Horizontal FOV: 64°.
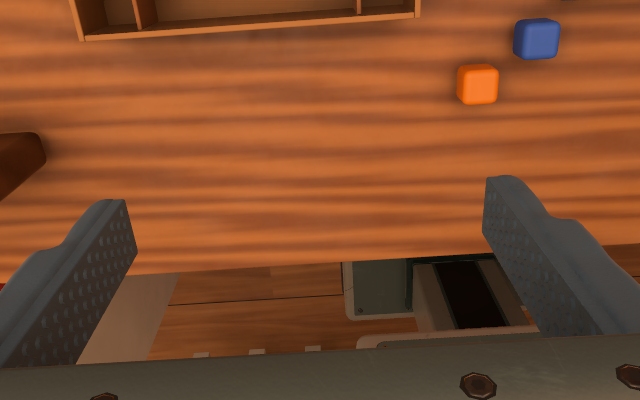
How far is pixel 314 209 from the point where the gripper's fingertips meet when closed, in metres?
0.283

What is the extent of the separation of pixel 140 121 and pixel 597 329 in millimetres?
378

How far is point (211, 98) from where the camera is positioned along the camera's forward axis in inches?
15.81

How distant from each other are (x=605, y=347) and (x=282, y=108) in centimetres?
35.2

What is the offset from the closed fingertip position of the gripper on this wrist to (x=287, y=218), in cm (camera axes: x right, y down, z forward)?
(-2.4, 1.1, 28.6)

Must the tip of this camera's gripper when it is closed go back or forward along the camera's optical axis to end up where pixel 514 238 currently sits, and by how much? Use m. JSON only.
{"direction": "back", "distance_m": 0.027}

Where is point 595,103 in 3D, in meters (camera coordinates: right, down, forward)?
(0.217, -0.076, 0.408)

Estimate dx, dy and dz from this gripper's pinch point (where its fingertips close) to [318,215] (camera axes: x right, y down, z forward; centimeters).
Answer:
(0.3, 0.9, 28.5)

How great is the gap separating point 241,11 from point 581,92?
0.876 feet

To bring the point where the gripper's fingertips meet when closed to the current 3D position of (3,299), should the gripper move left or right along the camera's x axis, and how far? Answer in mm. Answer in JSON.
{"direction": "left", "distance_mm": 66}

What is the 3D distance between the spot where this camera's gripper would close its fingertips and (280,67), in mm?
252

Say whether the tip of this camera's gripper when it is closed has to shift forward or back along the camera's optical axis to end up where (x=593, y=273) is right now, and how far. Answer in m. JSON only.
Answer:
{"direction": "back", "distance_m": 0.054}

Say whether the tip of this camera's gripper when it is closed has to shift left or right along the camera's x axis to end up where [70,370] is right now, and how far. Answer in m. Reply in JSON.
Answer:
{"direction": "left", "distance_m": 0.032}

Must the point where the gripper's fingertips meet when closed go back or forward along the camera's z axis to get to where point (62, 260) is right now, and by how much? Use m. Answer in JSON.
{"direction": "back", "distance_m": 0.036}

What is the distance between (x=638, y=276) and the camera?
4.466 ft

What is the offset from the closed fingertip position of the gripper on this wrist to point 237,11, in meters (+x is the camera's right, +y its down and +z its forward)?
(-0.055, -0.140, 0.206)

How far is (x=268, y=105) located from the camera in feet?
1.328

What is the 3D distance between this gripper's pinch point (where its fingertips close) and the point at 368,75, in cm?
25.6

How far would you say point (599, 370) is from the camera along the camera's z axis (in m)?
0.070

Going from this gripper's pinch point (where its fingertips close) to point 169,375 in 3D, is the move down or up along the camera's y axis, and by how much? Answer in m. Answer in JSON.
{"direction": "down", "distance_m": 0.020}
